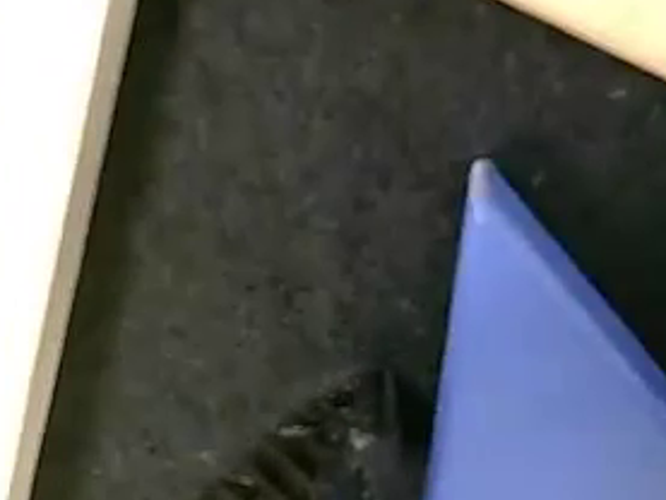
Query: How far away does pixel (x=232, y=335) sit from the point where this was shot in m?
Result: 0.116m
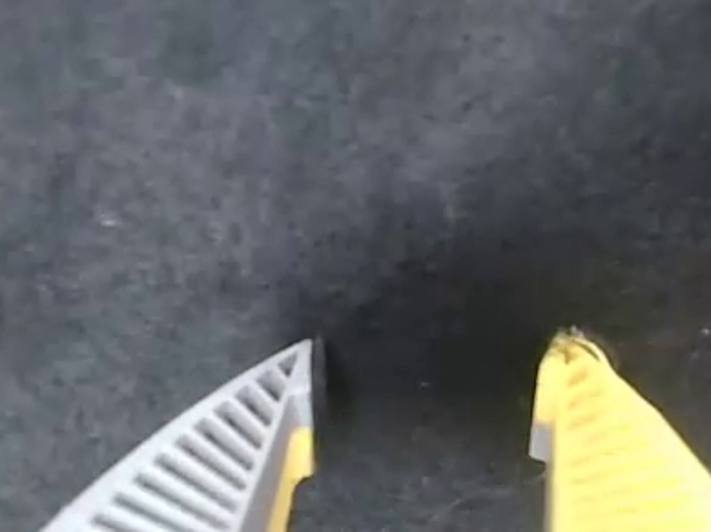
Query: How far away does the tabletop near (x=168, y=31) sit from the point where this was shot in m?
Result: 0.102m
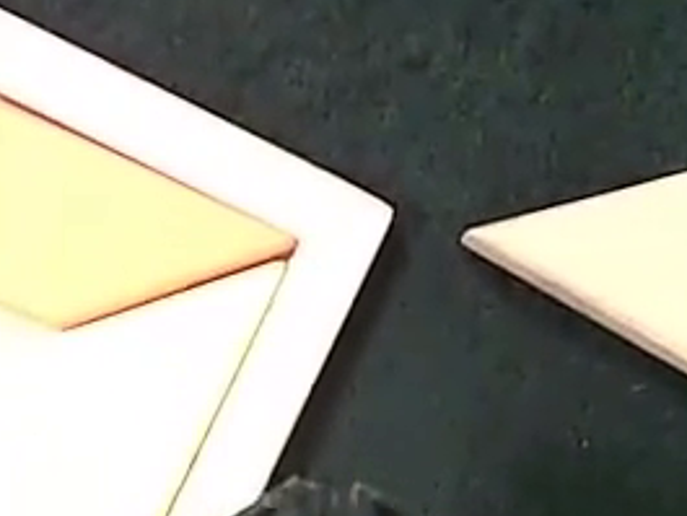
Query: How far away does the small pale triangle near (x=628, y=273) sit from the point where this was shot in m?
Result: 0.169m
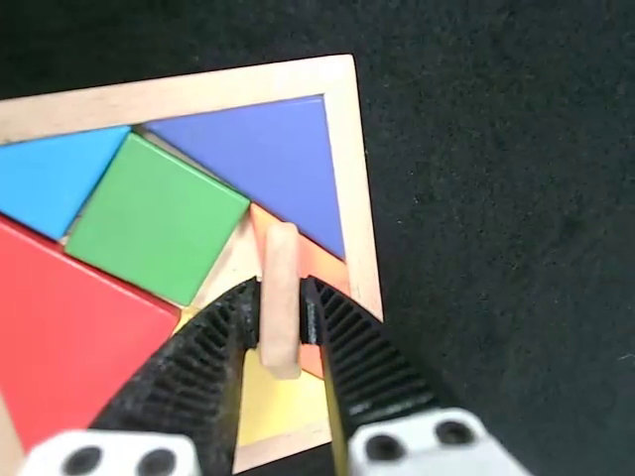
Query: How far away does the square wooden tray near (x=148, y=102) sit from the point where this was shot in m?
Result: 0.118m
